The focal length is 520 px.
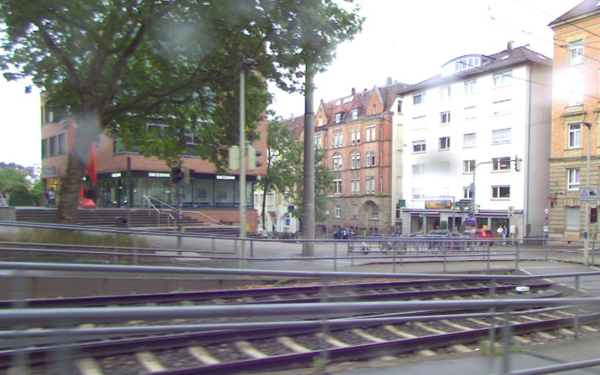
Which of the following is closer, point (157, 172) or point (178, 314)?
point (178, 314)

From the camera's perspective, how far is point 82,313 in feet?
25.3

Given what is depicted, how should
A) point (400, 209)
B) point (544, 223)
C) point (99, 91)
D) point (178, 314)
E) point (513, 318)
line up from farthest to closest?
point (400, 209) → point (544, 223) → point (99, 91) → point (513, 318) → point (178, 314)

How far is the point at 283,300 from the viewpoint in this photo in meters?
9.39

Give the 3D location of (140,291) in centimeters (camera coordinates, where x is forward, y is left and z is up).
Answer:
(971, 292, -185)

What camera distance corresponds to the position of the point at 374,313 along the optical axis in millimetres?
8537

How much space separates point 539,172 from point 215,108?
40178 mm

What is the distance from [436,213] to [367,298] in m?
59.0

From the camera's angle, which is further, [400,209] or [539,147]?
[400,209]

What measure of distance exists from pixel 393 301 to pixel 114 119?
667 inches

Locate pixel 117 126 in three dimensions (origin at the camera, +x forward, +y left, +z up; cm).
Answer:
(2483, 832, 266)

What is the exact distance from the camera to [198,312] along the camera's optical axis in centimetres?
836

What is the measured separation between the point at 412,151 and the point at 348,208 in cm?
1464

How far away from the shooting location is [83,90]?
57.2ft

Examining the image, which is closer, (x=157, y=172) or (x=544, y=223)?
(x=157, y=172)

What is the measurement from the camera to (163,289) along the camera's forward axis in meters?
9.91

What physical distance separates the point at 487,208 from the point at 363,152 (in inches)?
852

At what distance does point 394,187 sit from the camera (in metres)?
68.2

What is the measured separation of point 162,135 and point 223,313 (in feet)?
56.9

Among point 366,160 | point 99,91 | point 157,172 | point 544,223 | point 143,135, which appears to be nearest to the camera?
point 99,91

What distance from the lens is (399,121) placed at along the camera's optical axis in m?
68.9

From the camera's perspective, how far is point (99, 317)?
7.93 metres

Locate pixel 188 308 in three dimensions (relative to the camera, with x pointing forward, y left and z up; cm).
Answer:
(858, 182, -191)
